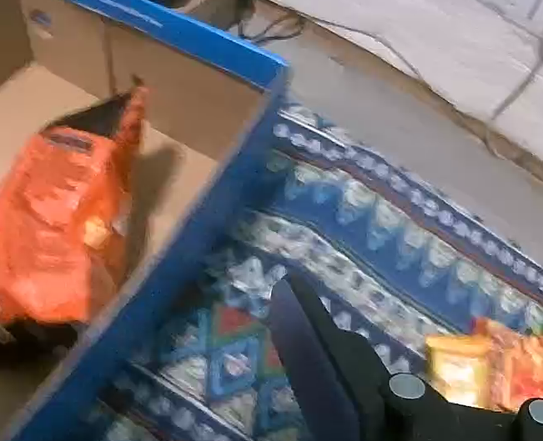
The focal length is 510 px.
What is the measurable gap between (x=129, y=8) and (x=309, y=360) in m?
0.254

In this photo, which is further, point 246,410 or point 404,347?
point 404,347

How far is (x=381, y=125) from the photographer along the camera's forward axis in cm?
89.7

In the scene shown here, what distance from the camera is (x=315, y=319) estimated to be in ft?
0.332

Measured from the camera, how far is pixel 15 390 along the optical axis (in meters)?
0.261

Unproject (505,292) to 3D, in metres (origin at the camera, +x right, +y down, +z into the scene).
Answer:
(0.174, 0.055, 0.347)

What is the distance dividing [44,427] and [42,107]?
0.257 metres

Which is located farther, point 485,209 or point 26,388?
point 485,209

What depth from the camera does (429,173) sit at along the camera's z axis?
86.9 cm

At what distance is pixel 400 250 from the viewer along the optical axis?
34.4 centimetres

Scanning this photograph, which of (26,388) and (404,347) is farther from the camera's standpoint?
(404,347)

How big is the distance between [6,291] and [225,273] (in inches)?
5.24

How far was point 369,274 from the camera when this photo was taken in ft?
1.091

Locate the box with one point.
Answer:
(195,197)

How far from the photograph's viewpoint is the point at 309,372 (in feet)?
0.318

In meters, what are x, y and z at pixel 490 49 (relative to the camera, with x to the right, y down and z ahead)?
(0.391, -0.267, 0.792)

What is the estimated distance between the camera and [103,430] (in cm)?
25.3

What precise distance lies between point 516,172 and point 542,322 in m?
0.647
